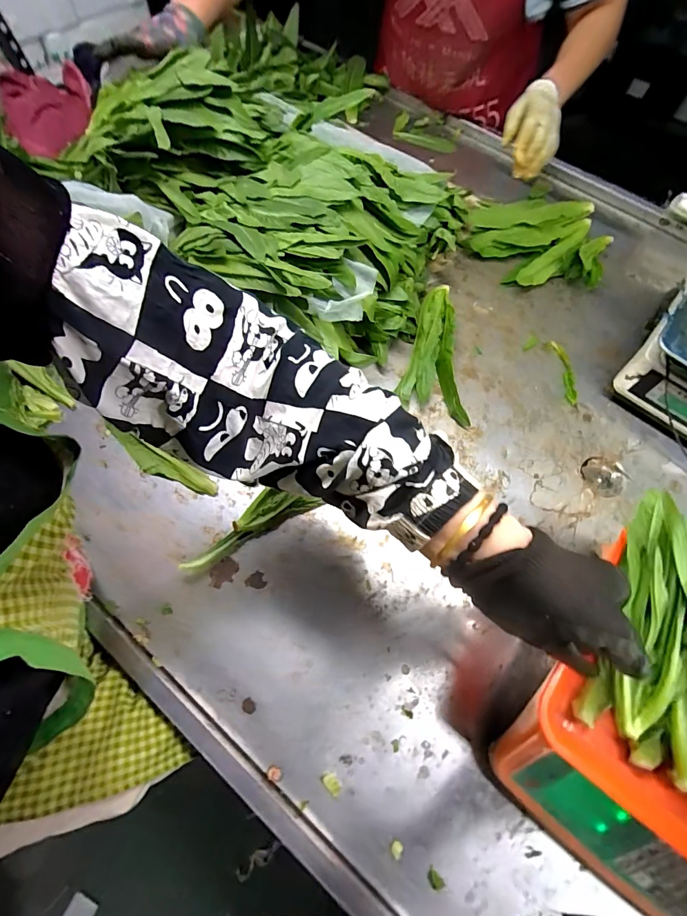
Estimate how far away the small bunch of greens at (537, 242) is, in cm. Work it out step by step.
Edge pixels: (462, 243), (612, 240)
True span ≈ 26.2 cm
Span in pixels = √((612 - 462)² + (243 - 240)²) = 150 px
Focal length ≈ 400 px
Depth = focal length · true span / span in pixels = 400 · 26.2 / 150 = 69.9 cm
